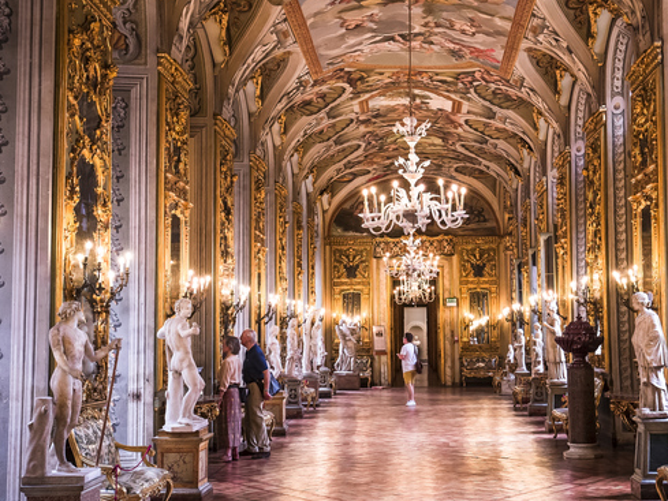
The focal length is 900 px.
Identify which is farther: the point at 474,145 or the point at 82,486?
the point at 474,145

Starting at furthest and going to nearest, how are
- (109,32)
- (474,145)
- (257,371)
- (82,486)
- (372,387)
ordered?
1. (372,387)
2. (474,145)
3. (257,371)
4. (109,32)
5. (82,486)

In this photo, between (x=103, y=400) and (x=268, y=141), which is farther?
(x=268, y=141)

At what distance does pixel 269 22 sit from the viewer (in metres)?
15.0

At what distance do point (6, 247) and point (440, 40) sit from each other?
38.9 ft

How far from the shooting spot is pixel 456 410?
68.8 feet

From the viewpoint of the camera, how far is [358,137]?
25765mm

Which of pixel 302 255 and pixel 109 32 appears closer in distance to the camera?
pixel 109 32

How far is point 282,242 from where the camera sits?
71.4 ft

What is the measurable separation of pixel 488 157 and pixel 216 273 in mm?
15027

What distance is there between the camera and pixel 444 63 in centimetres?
1899

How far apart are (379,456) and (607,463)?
3154 millimetres

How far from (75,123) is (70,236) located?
3.33 feet

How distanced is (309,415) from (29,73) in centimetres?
1377

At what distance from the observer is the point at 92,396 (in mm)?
8397

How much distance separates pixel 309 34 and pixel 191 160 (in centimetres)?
362

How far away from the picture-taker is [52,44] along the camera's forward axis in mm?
7690

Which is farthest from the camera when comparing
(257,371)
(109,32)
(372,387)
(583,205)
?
(372,387)

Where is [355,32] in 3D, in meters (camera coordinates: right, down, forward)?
(0.42, -4.12, 16.99)

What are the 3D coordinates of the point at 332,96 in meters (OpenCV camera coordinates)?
(-0.02, -3.59, 20.98)

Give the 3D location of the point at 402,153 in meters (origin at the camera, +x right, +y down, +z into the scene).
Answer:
(2.17, -3.07, 28.43)

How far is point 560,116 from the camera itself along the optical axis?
17841 millimetres

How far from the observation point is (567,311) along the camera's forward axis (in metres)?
17.8
